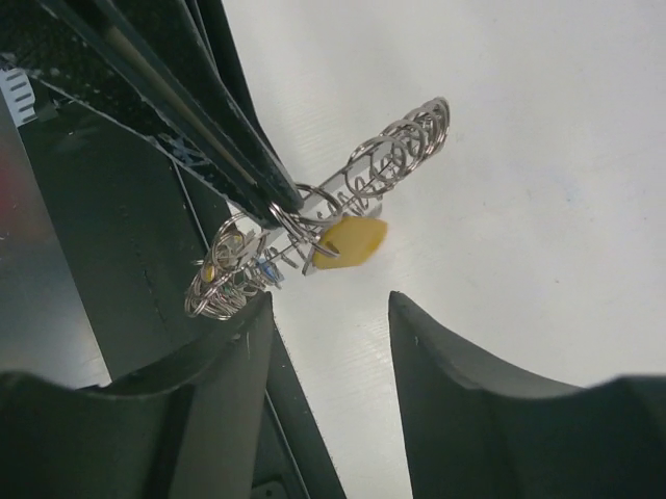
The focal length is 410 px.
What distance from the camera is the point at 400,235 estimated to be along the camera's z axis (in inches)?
15.00

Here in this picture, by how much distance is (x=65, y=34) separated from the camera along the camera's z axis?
74mm

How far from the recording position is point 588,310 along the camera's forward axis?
14.71 inches

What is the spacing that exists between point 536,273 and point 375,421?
0.670 feet

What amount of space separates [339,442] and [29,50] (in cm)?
38.0

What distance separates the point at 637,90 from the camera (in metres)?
0.378

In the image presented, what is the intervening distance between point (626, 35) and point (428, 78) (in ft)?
0.624

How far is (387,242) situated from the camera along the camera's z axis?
381 mm

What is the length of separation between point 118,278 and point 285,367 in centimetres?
18.2

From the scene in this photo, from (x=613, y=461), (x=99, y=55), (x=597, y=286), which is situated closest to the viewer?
(x=613, y=461)

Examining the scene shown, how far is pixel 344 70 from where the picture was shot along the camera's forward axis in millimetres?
389

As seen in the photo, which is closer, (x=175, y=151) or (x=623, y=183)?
(x=175, y=151)

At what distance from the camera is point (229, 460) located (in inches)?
3.42

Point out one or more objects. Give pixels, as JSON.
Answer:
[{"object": "keyring", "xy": [403, 149]}, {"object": "yellow tag", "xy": [352, 242]}]

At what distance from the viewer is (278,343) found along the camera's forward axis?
1.269 ft

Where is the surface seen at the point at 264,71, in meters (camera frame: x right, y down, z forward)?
(-0.067, -0.179, 0.392)

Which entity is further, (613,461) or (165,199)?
(165,199)

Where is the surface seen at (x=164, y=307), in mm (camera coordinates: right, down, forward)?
(-160, 50, 384)
